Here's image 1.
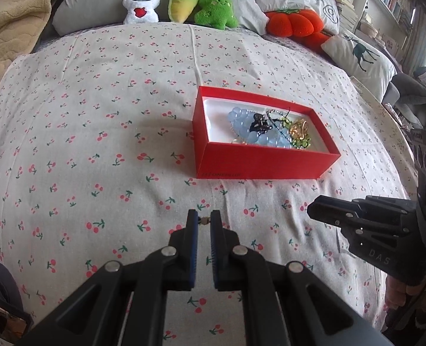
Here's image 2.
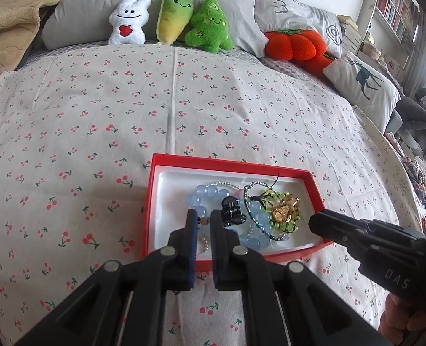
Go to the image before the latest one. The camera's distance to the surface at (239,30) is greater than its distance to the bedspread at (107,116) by 35 centimetres.
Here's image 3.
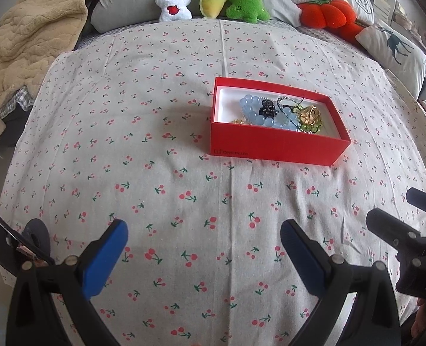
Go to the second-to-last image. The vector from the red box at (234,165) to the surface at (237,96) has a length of 21 centimetres.
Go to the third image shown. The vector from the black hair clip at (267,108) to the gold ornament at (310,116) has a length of 7 centimetres.
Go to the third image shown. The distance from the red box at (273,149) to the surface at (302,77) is 24 centimetres.
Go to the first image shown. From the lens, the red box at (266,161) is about 18 centimetres away.
